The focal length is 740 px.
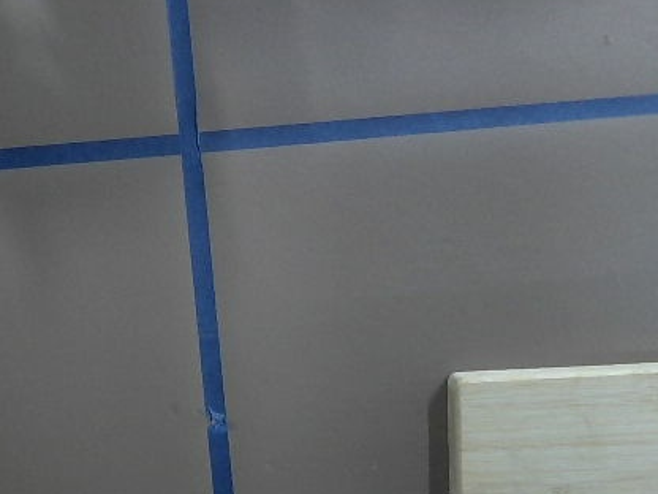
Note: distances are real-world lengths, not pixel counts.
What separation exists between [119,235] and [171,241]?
0.025 metres

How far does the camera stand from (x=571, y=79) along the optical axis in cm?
37.6

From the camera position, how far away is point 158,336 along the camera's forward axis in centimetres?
35.3

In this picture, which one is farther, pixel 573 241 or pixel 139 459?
pixel 573 241

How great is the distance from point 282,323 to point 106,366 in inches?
3.48

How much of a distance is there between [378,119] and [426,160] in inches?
1.21

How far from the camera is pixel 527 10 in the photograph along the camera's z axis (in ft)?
1.224

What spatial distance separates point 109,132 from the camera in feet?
1.147

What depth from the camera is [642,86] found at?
14.96 inches

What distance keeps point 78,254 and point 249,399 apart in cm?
11.0

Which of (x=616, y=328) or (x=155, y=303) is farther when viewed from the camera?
(x=616, y=328)

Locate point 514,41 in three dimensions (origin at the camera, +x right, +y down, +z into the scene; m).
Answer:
(0.090, -0.100, 0.372)

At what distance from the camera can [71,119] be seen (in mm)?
347

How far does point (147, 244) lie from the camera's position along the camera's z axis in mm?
352

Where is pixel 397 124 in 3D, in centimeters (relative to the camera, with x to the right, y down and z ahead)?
(3.3, -6.0, 36.6)

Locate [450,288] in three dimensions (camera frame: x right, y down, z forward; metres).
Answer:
(0.059, 0.021, 0.370)

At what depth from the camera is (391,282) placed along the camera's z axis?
0.366m

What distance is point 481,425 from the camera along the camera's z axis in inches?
14.06

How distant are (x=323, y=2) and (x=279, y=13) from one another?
0.072 feet

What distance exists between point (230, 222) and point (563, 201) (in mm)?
165
